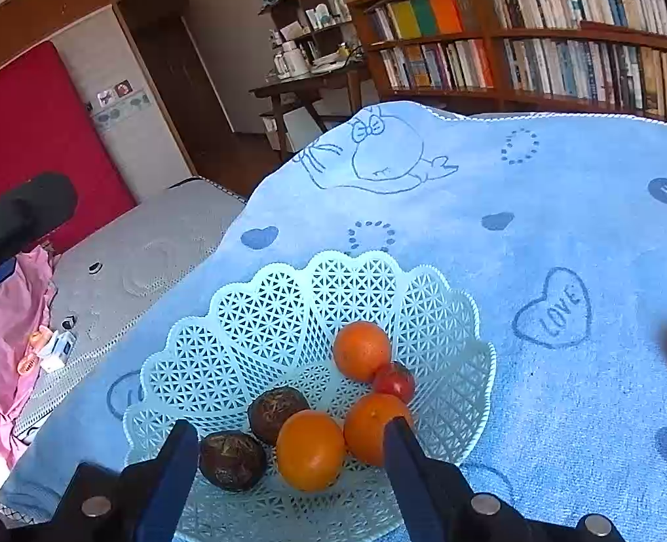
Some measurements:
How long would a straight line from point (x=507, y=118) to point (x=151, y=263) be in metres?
approx 1.35 m
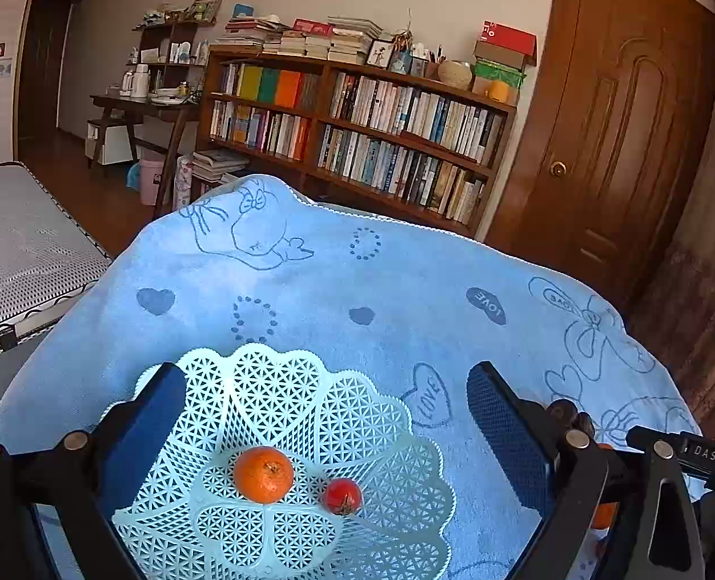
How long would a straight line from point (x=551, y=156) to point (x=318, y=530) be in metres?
approx 1.56 m
